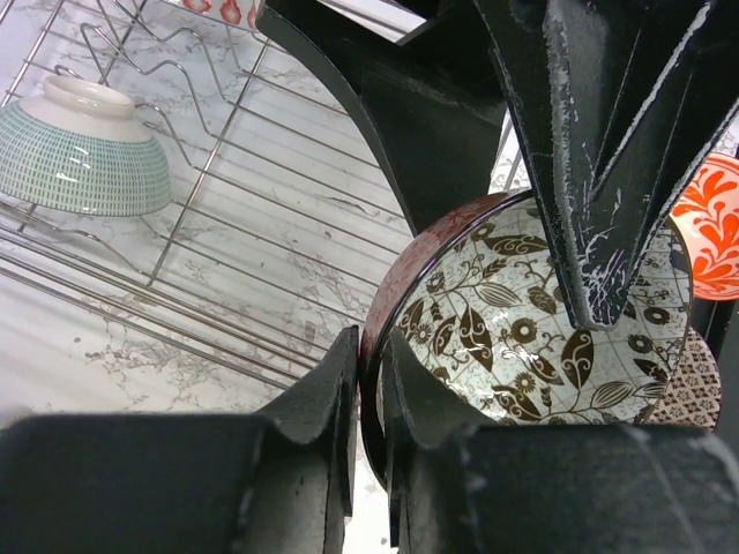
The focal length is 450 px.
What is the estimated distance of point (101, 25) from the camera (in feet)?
1.28

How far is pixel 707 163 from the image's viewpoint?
0.35 metres

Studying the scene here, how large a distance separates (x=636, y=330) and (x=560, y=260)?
77mm

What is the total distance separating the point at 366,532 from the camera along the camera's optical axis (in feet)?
1.17

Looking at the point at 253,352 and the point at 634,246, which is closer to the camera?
the point at 634,246

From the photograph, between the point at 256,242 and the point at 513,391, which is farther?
the point at 256,242

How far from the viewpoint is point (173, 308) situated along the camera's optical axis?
36.6 cm

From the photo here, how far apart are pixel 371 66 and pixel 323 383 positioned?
0.11 meters

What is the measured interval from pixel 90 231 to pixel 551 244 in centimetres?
38.2

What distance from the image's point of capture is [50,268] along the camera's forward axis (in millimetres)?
365

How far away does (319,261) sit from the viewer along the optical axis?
1.238 feet

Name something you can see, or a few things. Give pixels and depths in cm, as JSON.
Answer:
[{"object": "pale blue-green patterned bowl", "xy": [75, 150], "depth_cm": 25.6}, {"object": "rack", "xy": [231, 219], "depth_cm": 37.7}]

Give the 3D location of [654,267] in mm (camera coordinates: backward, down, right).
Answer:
(-152, -4, 94)

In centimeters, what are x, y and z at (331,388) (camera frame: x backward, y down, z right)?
(-9.3, 2.2, -0.9)

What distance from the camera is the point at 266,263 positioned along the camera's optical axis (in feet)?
1.23

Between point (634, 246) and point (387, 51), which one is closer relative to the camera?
point (634, 246)

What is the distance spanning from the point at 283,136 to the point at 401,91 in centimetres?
25.2

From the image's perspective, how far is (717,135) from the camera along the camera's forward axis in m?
0.11
